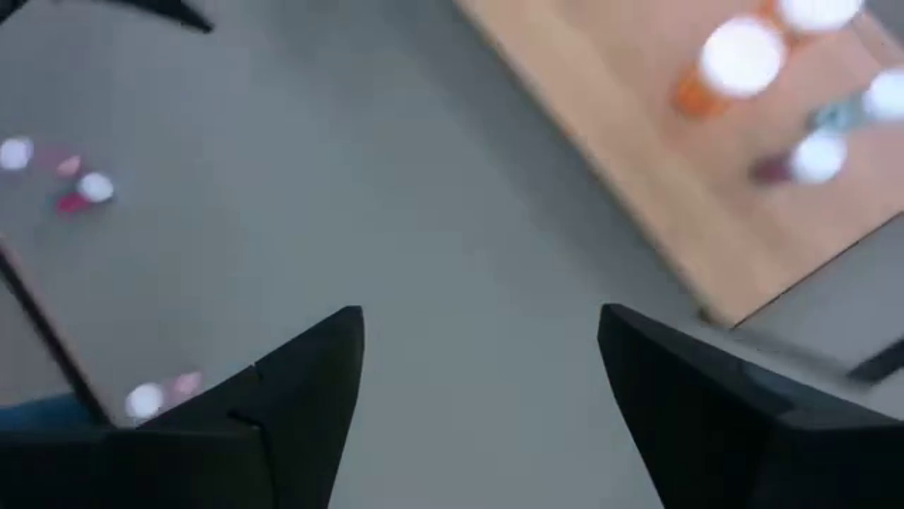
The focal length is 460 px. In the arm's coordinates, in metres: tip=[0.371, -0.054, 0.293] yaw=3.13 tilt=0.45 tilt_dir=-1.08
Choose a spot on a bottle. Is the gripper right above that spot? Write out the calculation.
Bottle: pixel (873, 106)
Going straight down, the gripper lands at: (536, 286)
Offset right in the picture ≈ 0.196 m
Offset up in the picture ≈ 0.109 m
Picture right, in the arm's axes = (cos(yaw), sin(yaw)) = (cos(3.13), sin(3.13)) = (-1.000, 0.012)
Picture up, in the arm's axes = (-sin(yaw), cos(yaw)) = (-0.012, -1.000)
Move = offset right · picture right + offset up · picture up = 0.196 · (-1.000, 0.012) + 0.109 · (-0.012, -1.000) = (-0.197, -0.107) m
New position = tip + move = (0.371, -0.054) + (-0.197, -0.107) = (0.174, -0.161) m
Distance to move = √((-0.197)² + (-0.107)²) = 0.224 m
Lined up (within 0.02 m)? 0.224 ≥ 0.02, so no
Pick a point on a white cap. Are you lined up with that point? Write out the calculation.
White cap: pixel (742, 58)
Going straight down, the gripper lands at: (536, 286)
Offset right in the picture ≈ 0.124 m
Offset up in the picture ≈ 0.138 m
Picture right, in the arm's axes = (cos(yaw), sin(yaw)) = (cos(3.13), sin(3.13)) = (-1.000, 0.012)
Picture up, in the arm's axes = (-sin(yaw), cos(yaw)) = (-0.012, -1.000)
Move = offset right · picture right + offset up · picture up = 0.124 · (-1.000, 0.012) + 0.138 · (-0.012, -1.000) = (-0.126, -0.137) m
New position = tip + move = (0.371, -0.054) + (-0.126, -0.137) = (0.245, -0.191) m
Distance to move = √((-0.126)² + (-0.137)²) = 0.186 m
Lined up (within 0.02 m)? 0.186 ≥ 0.02, so no
